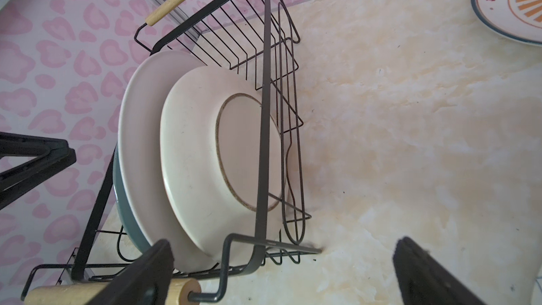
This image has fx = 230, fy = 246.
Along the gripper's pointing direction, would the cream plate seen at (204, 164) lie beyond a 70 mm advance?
yes
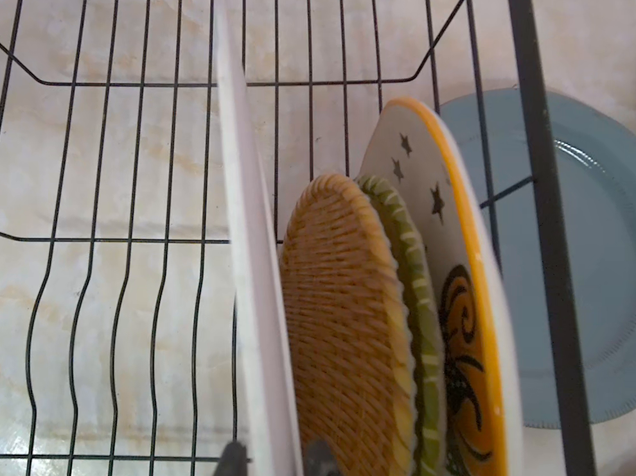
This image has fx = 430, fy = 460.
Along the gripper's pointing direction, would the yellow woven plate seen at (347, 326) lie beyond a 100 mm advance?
no
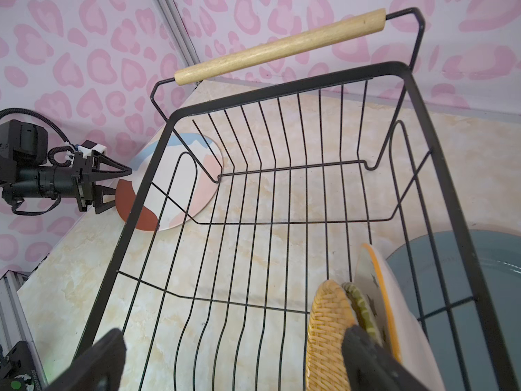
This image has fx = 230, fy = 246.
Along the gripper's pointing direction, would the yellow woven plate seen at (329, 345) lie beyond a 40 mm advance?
yes
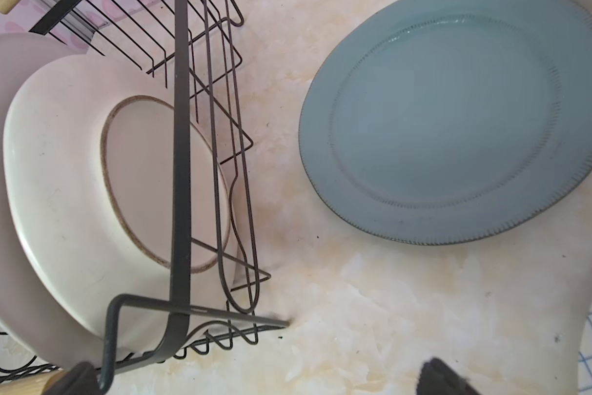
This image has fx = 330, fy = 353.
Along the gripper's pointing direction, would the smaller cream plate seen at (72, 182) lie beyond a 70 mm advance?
yes
